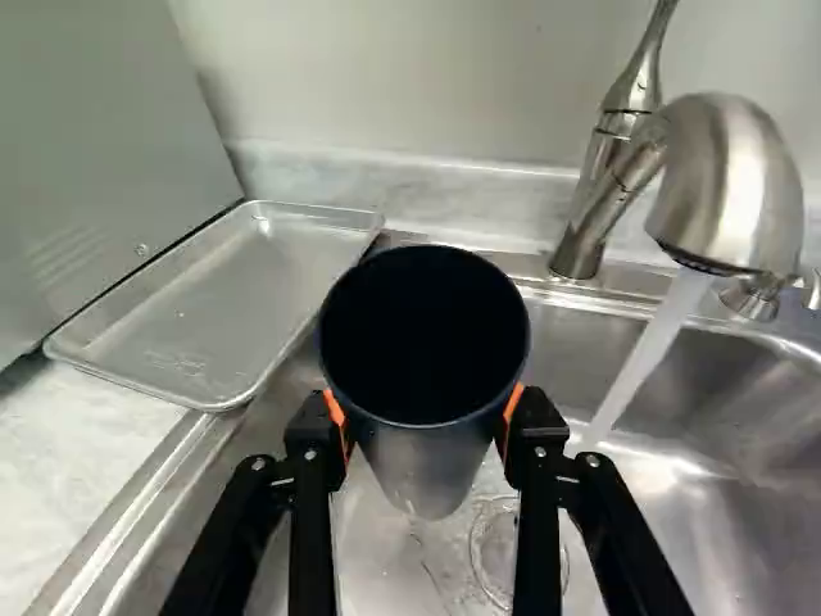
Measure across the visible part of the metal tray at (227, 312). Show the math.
Physical size ~ 33.3 cm
Edges: (121, 383), (375, 214)
Apparent size = sqrt((375 - 121)**2 + (383 - 214)**2) = 305 px
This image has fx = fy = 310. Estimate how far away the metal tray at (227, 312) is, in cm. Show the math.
Depth = focal length * physical size / apparent size = 310 * 33.3 / 305 = 33.8 cm
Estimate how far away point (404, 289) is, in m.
0.14
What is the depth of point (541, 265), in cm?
37.6
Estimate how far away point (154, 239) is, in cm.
35.1
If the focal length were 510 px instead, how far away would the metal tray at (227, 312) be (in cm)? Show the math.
Depth = focal length * physical size / apparent size = 510 * 33.3 / 305 = 55.7 cm
